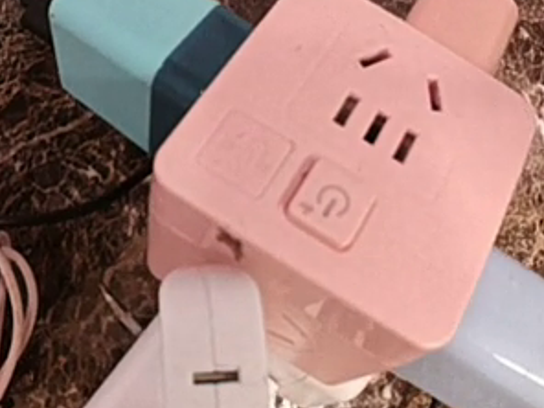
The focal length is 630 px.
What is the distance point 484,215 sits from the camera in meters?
0.110

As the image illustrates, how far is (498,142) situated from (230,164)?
52 mm

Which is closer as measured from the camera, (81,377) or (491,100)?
(491,100)

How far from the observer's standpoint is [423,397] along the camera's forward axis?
0.242m

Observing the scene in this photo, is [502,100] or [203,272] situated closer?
[203,272]

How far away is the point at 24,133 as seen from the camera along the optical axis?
0.200 m

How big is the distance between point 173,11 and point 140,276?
0.104 meters

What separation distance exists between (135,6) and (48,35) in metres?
0.093

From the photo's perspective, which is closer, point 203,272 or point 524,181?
point 203,272

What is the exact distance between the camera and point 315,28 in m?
0.118

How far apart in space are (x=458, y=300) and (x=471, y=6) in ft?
0.266

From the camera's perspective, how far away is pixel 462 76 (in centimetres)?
12.1

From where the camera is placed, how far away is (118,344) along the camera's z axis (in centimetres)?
20.1

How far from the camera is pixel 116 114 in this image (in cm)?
14.7

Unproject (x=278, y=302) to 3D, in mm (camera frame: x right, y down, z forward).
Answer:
(1, 17, 111)

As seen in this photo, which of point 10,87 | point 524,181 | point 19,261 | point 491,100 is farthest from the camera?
point 524,181

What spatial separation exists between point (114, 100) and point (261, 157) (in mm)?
53

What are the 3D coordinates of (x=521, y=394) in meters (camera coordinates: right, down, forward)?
(0.050, 0.038, 0.117)

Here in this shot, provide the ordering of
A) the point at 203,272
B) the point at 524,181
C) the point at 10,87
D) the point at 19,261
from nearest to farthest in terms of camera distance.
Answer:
the point at 203,272
the point at 19,261
the point at 10,87
the point at 524,181

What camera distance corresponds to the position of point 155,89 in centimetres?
12.9

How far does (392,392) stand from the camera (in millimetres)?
237

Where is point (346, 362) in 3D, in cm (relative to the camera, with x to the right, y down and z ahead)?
(1.4, 3.0, 11.7)

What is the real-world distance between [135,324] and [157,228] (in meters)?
0.099
